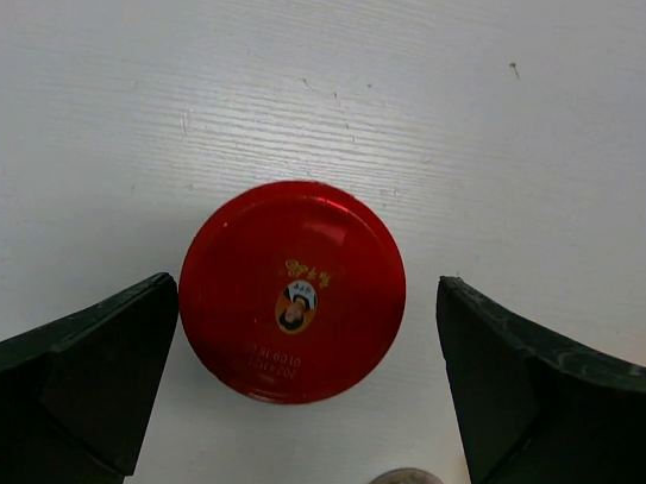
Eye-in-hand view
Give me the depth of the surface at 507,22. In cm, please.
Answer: About 26.9 centimetres.
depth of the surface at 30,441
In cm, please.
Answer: Approximately 7.6 centimetres.
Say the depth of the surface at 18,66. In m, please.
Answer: The camera is 0.238 metres from the surface at 18,66.
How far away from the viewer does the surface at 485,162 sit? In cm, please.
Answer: The depth is 27.6 centimetres.
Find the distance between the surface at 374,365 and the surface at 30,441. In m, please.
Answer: Somewhere around 0.089 metres.
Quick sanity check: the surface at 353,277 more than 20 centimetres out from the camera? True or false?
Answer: False
